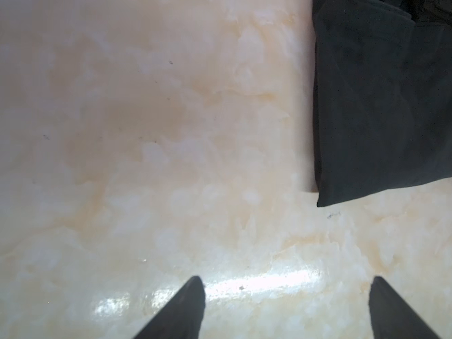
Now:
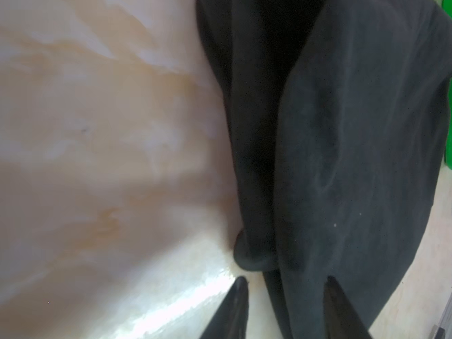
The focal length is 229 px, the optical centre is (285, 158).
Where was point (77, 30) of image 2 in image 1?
out of view
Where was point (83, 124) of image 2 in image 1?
out of view
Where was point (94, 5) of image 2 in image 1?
out of view
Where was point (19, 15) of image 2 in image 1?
out of view
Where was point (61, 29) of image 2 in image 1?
out of view
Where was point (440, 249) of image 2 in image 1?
out of view
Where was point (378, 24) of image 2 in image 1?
out of view
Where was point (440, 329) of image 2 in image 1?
out of view
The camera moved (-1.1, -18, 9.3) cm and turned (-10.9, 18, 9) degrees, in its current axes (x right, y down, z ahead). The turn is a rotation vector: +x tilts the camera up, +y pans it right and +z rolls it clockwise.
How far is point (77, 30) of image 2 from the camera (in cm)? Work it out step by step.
Same point in image 1: out of view, so can't triangulate
Depth: about 7.8 cm
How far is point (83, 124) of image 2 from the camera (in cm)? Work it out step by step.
Same point in image 1: out of view, so can't triangulate
Depth: about 8.1 cm
